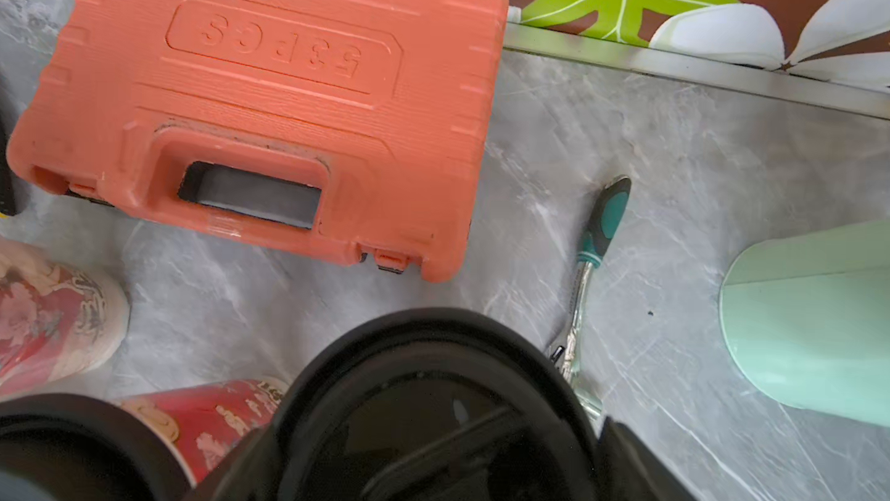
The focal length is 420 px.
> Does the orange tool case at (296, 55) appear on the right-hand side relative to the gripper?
no
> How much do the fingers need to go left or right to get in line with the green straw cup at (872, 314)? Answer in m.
To line the gripper up with the green straw cup at (872, 314), it needs to move 0.203 m right.
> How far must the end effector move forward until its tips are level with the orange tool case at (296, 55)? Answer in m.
The approach depth from the fingertips to the orange tool case at (296, 55) is about 0.202 m.
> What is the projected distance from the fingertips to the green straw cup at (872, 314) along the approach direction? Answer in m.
Along where the gripper points, the separation between its tips and the green straw cup at (872, 314) is 0.091 m.
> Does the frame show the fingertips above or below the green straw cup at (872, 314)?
The fingertips appear below the green straw cup at (872, 314) in the frame.
